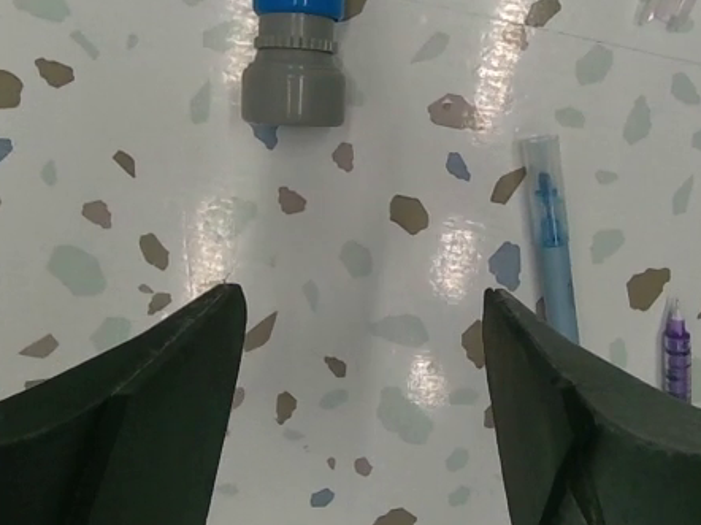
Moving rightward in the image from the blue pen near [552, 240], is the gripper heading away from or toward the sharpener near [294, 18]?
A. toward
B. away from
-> B
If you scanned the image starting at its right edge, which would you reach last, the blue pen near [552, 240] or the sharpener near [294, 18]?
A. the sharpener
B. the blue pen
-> A
